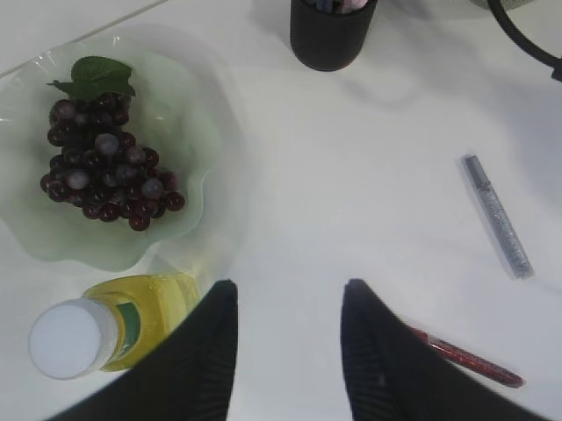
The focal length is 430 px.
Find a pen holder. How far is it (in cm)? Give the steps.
Location: (327, 39)
Edge pixels: (291, 35), (365, 35)
Span in the image = 365 - 291 = 74 px
Real span ~ 7.4 cm
Depth = focal length * real span / span in the image = 430 * 7.4 / 74 = 43.0 cm
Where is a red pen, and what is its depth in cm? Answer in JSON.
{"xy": [461, 357], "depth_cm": 40.8}
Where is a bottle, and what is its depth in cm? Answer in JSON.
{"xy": [104, 331], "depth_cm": 23.0}
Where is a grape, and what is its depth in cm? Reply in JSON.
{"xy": [76, 180], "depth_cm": 36.6}
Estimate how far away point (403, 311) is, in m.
0.423
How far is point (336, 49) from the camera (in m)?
0.425
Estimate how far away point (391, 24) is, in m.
0.478
